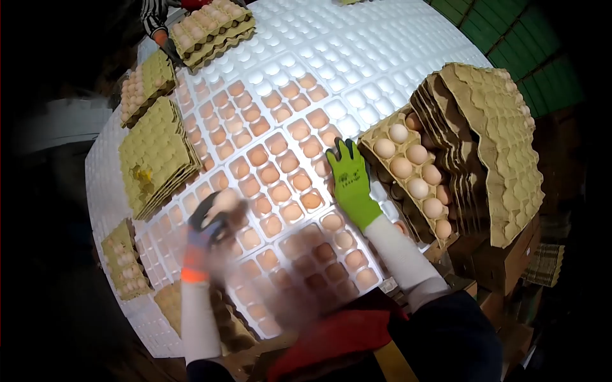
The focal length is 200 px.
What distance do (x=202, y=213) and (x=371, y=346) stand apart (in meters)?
0.356

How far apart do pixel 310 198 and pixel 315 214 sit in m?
0.048

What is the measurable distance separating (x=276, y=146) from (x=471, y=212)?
1.536 ft

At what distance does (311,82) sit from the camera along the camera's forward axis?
1.684 ft

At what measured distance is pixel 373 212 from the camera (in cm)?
37.0

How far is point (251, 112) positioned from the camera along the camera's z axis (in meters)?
0.523

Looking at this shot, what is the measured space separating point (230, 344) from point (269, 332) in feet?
0.423

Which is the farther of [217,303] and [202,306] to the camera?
[217,303]

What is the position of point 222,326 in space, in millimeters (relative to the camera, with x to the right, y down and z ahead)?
(-217, 368, 406)

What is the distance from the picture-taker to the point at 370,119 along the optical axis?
1.554 ft

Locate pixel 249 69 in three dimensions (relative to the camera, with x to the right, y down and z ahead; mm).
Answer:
(-170, -392, 526)

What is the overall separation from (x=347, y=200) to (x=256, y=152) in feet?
0.903

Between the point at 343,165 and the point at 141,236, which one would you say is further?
the point at 141,236

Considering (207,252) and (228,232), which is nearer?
(207,252)

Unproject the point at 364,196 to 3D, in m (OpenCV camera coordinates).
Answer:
(0.125, 0.011, 0.377)

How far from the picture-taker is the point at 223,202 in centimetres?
33.8

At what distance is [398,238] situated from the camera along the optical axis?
0.334 metres

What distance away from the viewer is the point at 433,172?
12.10 inches

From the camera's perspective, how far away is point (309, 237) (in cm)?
48.8

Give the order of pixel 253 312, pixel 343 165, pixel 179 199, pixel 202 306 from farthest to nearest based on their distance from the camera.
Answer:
pixel 179 199
pixel 253 312
pixel 343 165
pixel 202 306

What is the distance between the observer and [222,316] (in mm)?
407

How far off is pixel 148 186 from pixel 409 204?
2.201 feet

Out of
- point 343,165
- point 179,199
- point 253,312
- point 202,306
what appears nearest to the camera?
point 202,306
